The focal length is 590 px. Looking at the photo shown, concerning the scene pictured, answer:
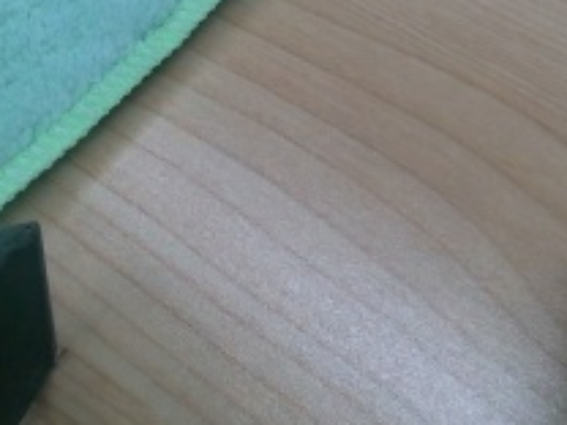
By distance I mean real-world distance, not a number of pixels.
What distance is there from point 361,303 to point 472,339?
19mm

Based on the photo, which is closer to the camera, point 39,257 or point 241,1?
point 39,257

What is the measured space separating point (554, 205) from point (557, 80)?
0.03 meters

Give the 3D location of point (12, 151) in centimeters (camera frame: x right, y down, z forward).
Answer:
(-5.2, -1.2, 11.3)

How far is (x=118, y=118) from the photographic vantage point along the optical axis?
0.12m

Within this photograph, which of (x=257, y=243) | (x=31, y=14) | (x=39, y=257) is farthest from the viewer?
(x=31, y=14)

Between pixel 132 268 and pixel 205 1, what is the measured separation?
0.06 metres

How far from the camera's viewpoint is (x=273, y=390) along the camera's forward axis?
9.4cm

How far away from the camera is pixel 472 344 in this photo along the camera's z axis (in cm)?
9.7

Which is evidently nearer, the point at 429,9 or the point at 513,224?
the point at 513,224

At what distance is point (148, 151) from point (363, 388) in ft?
0.19

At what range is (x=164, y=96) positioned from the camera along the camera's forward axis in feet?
0.39

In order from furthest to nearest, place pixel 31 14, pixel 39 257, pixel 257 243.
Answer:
pixel 31 14 > pixel 257 243 > pixel 39 257

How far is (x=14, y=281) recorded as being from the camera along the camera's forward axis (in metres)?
0.07

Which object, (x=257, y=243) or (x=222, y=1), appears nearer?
(x=257, y=243)

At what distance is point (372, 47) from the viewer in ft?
0.41

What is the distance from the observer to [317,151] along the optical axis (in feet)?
0.37

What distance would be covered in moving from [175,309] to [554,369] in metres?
0.06

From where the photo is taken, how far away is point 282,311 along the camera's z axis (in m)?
0.10

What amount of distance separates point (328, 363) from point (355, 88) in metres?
0.06

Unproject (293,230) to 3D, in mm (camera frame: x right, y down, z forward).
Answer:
(2, 3, 106)

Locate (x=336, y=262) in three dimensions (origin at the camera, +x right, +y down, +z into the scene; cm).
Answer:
(0.9, 0.9, 10.3)

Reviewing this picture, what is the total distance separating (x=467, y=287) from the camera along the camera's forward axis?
101mm
